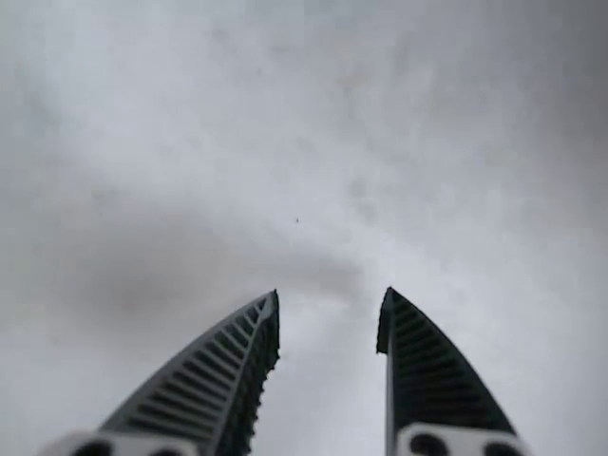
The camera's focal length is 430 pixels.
Checking: how far is pixel x=473, y=352 from my camera right now? Answer in cm.
About 16.6 centimeters
How far does pixel x=503, y=218 lie from the point of view of this shot? Answer in cm.
About 13.8 centimeters
Please report the distance between the lens and pixel x=583, y=303. Answer in cm.
About 15.4 centimeters
